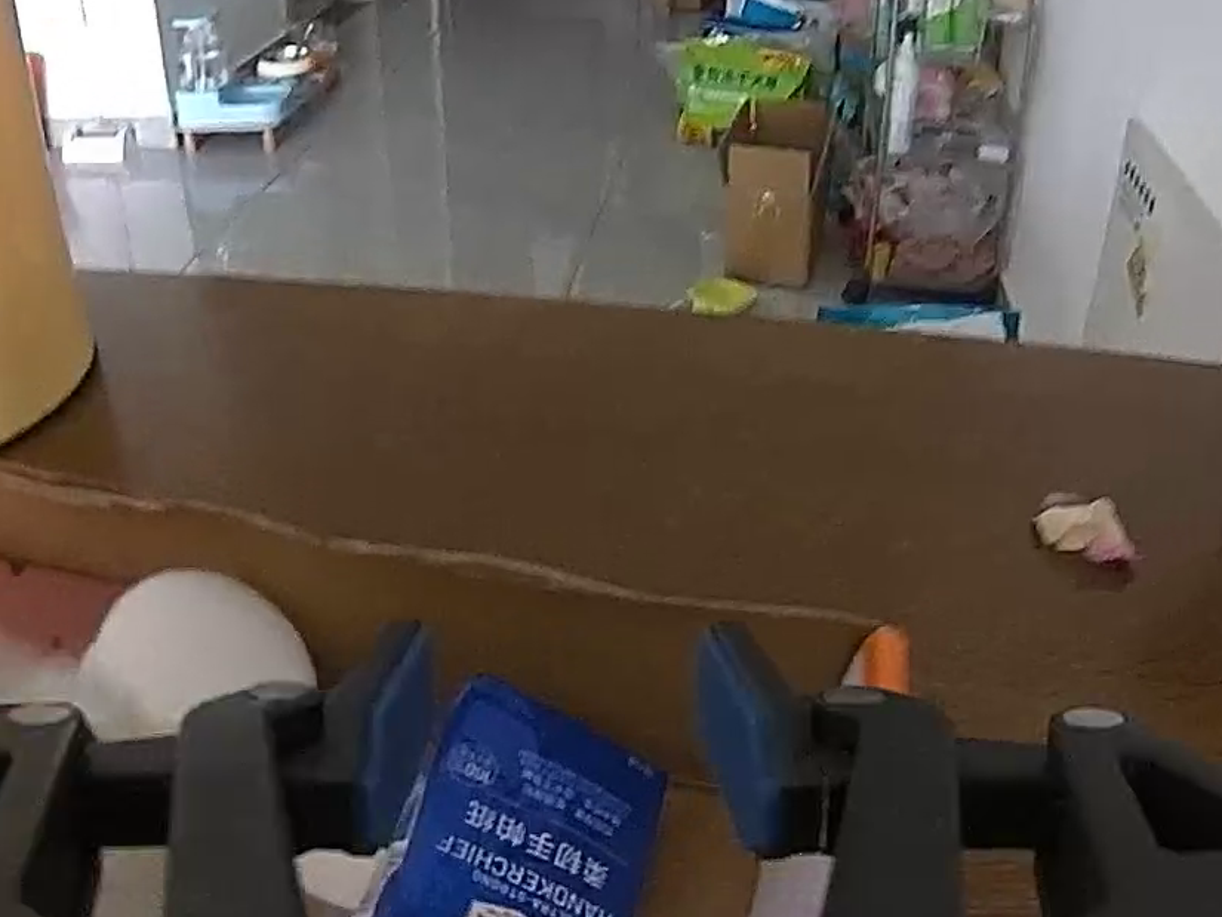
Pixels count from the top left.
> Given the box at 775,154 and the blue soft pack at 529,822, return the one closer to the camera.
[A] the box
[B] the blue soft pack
B
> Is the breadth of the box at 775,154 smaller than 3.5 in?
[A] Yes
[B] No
B
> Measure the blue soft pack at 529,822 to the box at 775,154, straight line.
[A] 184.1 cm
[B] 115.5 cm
A
